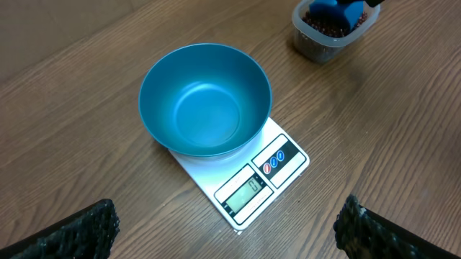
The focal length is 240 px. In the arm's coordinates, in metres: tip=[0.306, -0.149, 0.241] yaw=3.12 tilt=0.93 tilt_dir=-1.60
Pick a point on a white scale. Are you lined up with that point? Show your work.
White scale: at (242, 178)
Spot straight below the gripper: (227, 237)
Gap right in the image ≈ 0.020 m
Gap up in the image ≈ 0.075 m
Image right, in the arm's axes = (cos(yaw), sin(yaw)) = (cos(3.12), sin(3.12)) = (-1.000, 0.022)
Image up, in the arm's axes = (-sin(yaw), cos(yaw)) = (-0.022, -1.000)
Move = gap right × image right + gap up × image up = 0.020 × (-1.000, 0.022) + 0.075 × (-0.022, -1.000) = (-0.022, -0.075) m
New position = tip + move = (0.306, -0.149) + (-0.022, -0.075) = (0.284, -0.224) m
Distance to move = √((-0.022)² + (-0.075)²) = 0.078 m
Lined up (within 0.02 m)? 0.078 ≥ 0.02, so no
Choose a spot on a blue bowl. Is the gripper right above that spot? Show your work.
Blue bowl: at (205, 93)
Spot straight below the gripper: (227, 237)
Gap right in the image ≈ -0.037 m
Gap up in the image ≈ 0.204 m
Image right, in the arm's axes = (cos(yaw), sin(yaw)) = (cos(3.12), sin(3.12)) = (-1.000, 0.022)
Image up, in the arm's axes = (-sin(yaw), cos(yaw)) = (-0.022, -1.000)
Move = gap right × image right + gap up × image up = -0.037 × (-1.000, 0.022) + 0.204 × (-0.022, -1.000) = (0.033, -0.205) m
New position = tip + move = (0.306, -0.149) + (0.033, -0.205) = (0.339, -0.354) m
Distance to move = √(0.033² + (-0.205)²) = 0.208 m
Lined up (within 0.02 m)? 0.208 ≥ 0.02, so no
